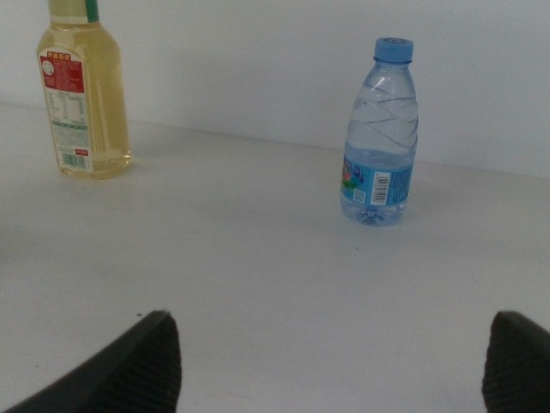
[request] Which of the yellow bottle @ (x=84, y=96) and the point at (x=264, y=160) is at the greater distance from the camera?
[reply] the point at (x=264, y=160)
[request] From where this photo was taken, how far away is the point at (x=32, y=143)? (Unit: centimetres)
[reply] 61.6 centimetres
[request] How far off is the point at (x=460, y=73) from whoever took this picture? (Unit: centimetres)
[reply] 57.3 centimetres
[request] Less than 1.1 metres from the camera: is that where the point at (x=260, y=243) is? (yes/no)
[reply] yes
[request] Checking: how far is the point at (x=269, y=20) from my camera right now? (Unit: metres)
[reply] 0.595 metres
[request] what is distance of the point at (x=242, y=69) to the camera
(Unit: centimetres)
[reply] 63.3 centimetres
